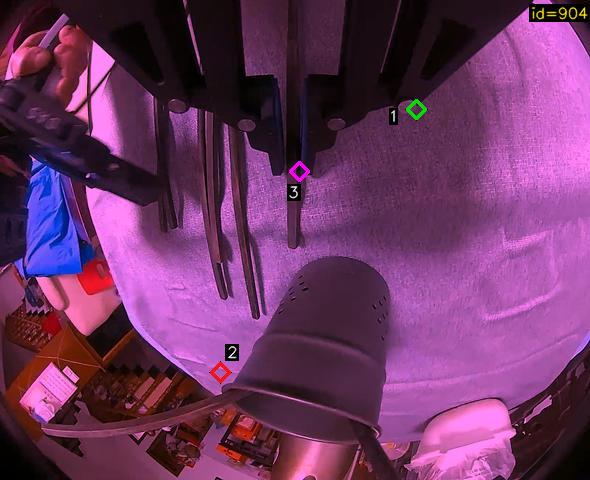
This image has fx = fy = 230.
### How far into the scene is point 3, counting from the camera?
13.2 centimetres

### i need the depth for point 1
9.5 centimetres

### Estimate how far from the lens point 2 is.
32.7 centimetres

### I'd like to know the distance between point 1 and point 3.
7.7 centimetres

